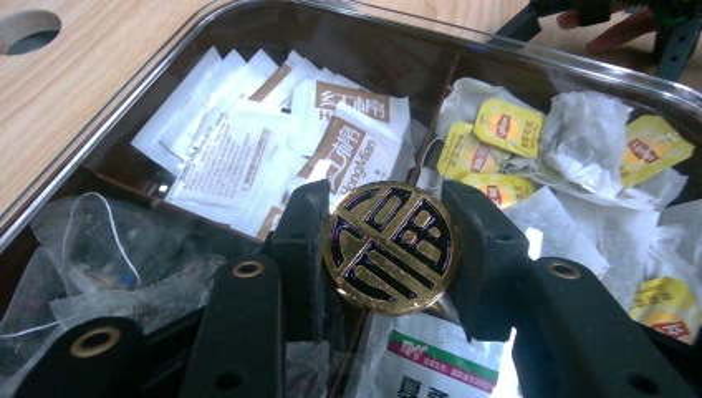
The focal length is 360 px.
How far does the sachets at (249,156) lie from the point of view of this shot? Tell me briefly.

I'd say 0.173 m.

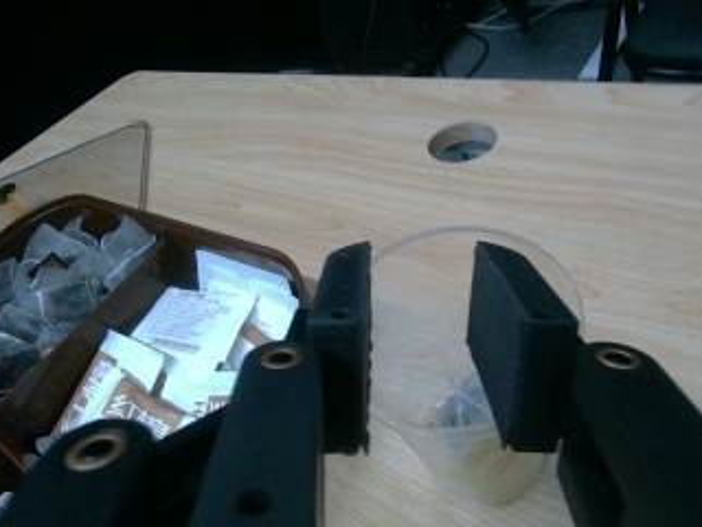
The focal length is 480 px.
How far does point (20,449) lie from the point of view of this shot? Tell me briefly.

I'd say 0.225 m.

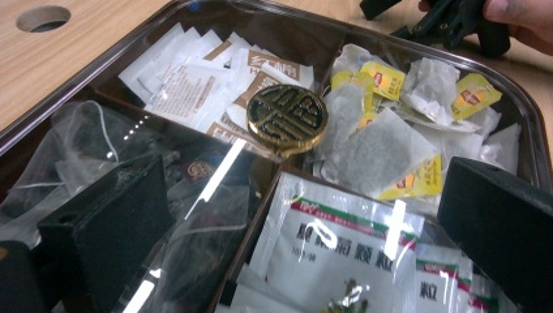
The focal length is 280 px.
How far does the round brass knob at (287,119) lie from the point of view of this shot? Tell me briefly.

I'd say 0.111 m.

